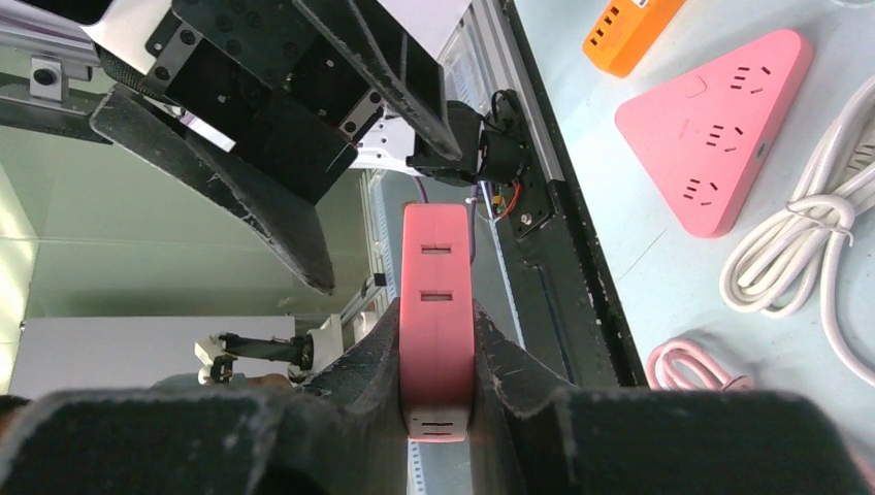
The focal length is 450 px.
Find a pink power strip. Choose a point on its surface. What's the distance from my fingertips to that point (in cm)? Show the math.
Where the fingertips would meet: pixel (439, 300), depth ≈ 14.9 cm
Pink power strip: pixel (435, 344), depth ≈ 9.7 cm
Ahead = object depth - fingertip depth = 9.7 - 14.9 = -5.2 cm
Right of the fingertips ≈ -0.1 cm
Down from the fingertips ≈ 0.4 cm
Distance = √(ahead² + right² + down²) = √((-5.2)² + (-0.1)² + 0.4²) = 5.2 cm
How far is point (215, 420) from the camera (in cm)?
3.3
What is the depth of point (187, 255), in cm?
182.4
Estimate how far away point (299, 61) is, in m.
0.202
